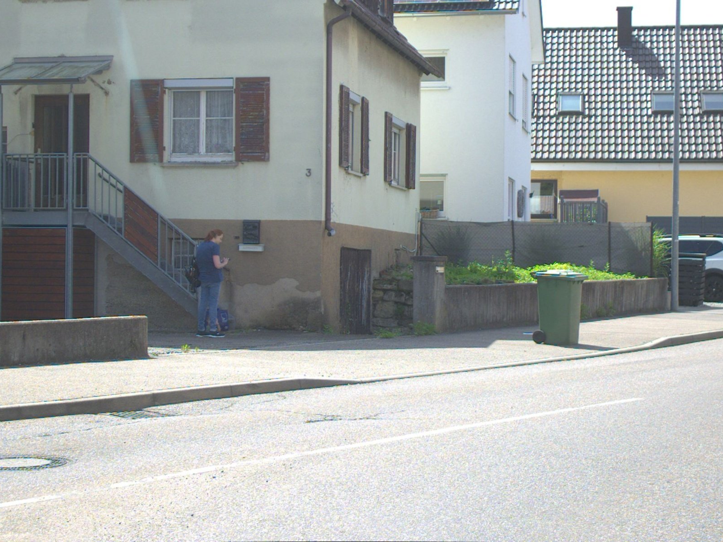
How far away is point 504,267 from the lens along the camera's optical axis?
98.2 feet

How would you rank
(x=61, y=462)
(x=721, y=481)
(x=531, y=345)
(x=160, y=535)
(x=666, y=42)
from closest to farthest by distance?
(x=160, y=535)
(x=721, y=481)
(x=61, y=462)
(x=531, y=345)
(x=666, y=42)

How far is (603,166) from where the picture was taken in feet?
155

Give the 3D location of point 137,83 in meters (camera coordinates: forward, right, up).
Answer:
(25.03, -3.62, 3.01)

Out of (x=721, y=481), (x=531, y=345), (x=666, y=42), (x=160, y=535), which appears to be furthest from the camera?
(x=666, y=42)

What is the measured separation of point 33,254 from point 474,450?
1476 cm

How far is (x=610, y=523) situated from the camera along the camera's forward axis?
8295 millimetres

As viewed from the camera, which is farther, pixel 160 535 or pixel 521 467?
pixel 521 467

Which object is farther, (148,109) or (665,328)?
(665,328)

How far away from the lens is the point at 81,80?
77.7 feet

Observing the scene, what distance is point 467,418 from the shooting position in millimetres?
12808

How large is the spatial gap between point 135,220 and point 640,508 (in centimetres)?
1718

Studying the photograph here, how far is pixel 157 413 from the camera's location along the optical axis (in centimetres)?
1393

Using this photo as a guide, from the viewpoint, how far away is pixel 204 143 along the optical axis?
82.7ft

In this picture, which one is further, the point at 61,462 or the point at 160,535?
the point at 61,462

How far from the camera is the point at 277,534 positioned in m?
7.77

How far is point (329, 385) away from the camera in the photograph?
1590 centimetres

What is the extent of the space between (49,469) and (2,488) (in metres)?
0.95

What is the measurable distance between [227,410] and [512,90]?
2281cm

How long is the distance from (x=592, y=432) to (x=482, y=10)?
24.6 m

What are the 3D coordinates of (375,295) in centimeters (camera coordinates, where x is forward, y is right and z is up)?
(2716, 24, -42)

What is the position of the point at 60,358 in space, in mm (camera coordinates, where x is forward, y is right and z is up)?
(16764, -3267, -942)

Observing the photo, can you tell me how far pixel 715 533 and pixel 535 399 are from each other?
6.58m
